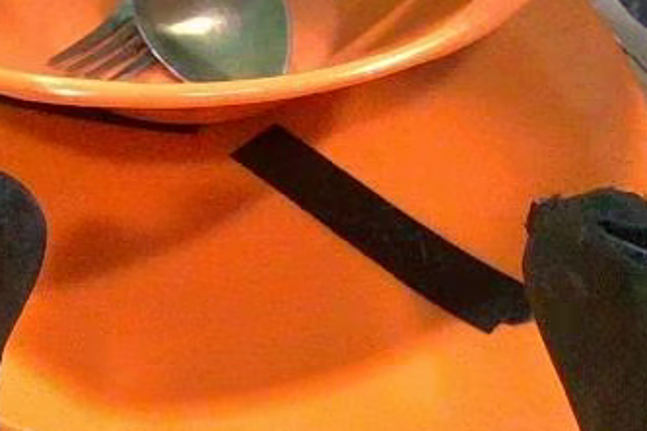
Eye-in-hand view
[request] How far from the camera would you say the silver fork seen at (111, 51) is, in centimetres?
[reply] approx. 20.8 centimetres
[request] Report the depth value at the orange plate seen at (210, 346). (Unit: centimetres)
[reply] approx. 15.4 centimetres
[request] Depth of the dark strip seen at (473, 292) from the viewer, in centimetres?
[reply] approx. 16.0 centimetres
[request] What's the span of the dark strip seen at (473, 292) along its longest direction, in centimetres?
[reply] approx. 7.3 centimetres
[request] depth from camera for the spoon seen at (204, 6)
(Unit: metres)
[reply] approx. 0.205 metres
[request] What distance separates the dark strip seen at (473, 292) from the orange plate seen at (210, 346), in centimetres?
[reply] approx. 5.4 centimetres
